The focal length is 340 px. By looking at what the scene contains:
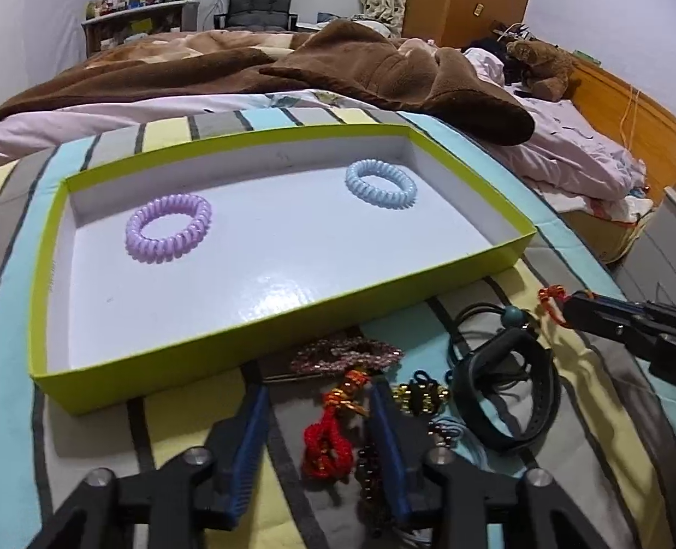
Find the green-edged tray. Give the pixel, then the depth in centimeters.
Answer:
[48, 280], 11.6 centimeters

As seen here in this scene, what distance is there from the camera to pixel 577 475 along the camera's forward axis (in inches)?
4.55

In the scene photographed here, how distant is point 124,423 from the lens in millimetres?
104

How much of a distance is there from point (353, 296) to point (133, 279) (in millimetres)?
113

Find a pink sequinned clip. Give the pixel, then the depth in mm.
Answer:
(347, 356), 136 mm

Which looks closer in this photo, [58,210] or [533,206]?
[58,210]

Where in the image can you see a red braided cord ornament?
[328, 446]

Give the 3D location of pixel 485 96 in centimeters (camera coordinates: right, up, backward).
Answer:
(25.7, 31.2, -48.3)

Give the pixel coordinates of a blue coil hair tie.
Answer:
[380, 184]

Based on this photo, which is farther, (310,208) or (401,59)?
(401,59)

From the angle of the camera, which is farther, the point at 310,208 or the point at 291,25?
the point at 291,25

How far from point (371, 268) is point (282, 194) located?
0.270 ft

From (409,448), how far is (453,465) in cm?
1.3

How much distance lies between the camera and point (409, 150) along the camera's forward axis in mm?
282

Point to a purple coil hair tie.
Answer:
(169, 228)

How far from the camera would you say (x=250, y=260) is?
17.3 centimetres

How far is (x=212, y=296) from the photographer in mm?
153

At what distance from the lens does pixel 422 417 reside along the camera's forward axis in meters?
0.12

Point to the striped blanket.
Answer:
[2,367]

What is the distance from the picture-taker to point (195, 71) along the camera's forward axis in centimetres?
54.9

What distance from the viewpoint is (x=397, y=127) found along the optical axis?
27.3cm

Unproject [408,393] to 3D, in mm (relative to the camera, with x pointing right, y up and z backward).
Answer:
(29, -47, -127)

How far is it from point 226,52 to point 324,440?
77.5 cm
